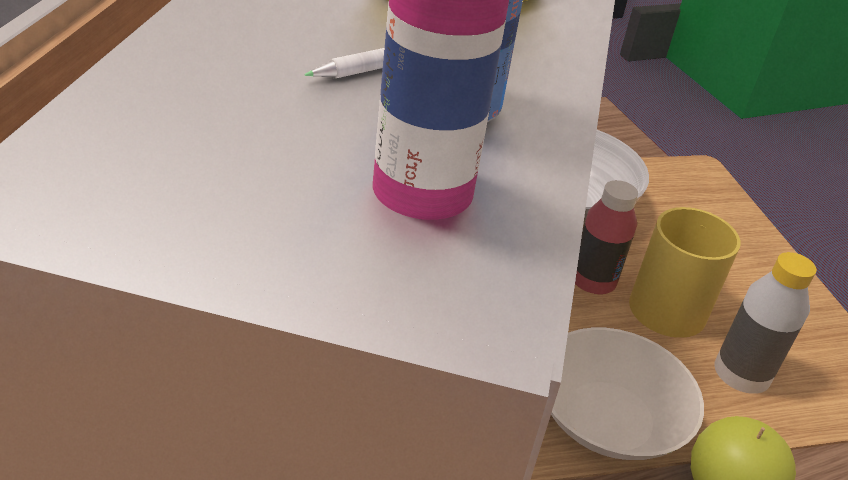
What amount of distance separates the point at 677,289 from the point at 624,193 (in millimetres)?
96

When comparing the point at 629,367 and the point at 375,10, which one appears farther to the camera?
the point at 629,367

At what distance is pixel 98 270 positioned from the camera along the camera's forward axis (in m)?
0.30

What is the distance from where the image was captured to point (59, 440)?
36.1 cm

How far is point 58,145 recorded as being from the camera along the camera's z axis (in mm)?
359

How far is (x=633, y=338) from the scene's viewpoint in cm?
72.3

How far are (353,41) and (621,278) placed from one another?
465mm

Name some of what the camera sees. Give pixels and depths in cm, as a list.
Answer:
- bottle [607, 238]: 77.6 cm

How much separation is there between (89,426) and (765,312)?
53.1 cm

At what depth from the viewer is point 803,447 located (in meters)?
0.70

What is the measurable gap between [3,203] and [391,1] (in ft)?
0.54

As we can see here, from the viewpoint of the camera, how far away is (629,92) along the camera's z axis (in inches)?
123.26

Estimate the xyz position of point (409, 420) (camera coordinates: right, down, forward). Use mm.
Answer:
(-5, 63, 303)

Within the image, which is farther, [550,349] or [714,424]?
[714,424]

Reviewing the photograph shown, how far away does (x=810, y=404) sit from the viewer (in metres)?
0.74

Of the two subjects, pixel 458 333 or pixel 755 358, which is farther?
pixel 755 358

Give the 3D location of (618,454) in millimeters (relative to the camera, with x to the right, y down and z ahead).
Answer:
(142, 156, 627)

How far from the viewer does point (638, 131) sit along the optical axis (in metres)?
1.07
